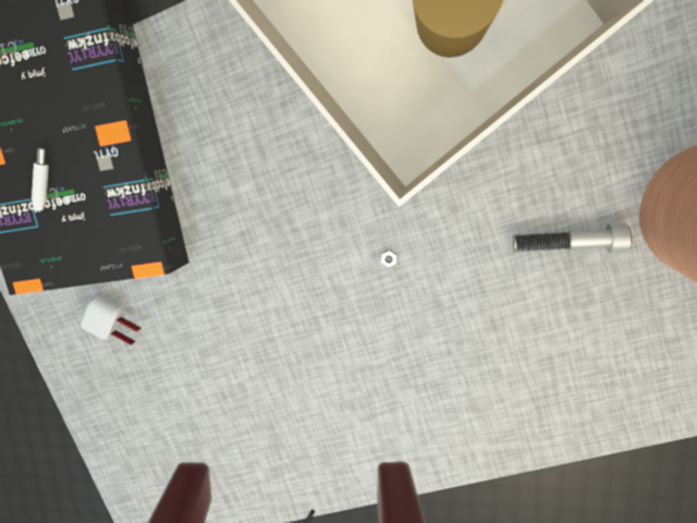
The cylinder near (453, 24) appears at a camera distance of 10.4 inches.
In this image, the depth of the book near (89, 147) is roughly 14.2 inches.
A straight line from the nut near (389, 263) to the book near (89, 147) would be 8.5 inches long.
